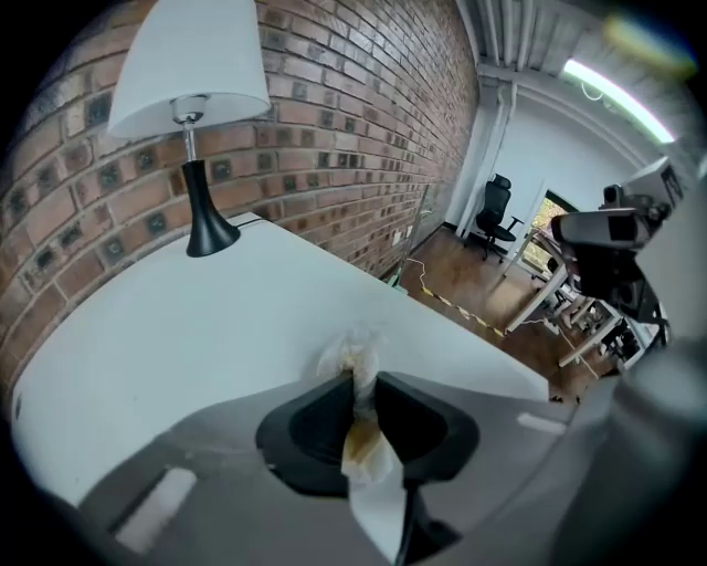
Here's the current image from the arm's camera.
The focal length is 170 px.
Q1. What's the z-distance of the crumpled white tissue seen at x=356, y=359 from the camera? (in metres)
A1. 0.112 m

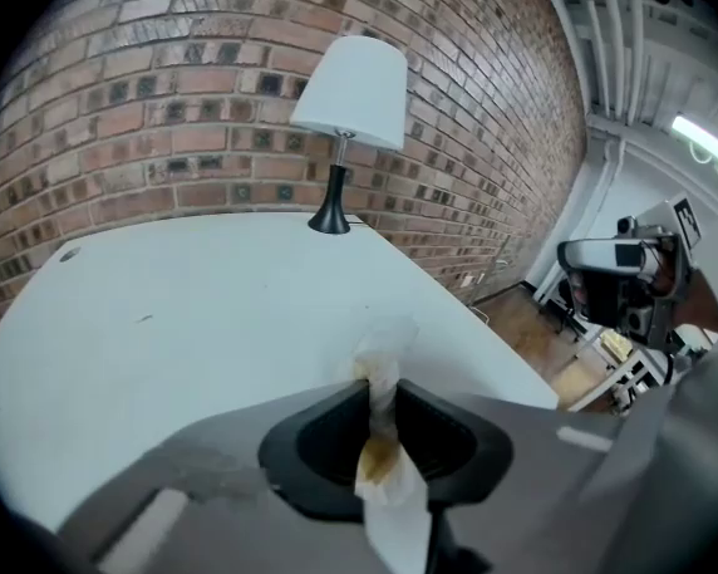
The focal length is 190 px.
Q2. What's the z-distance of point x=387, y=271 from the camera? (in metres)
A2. 0.313 m

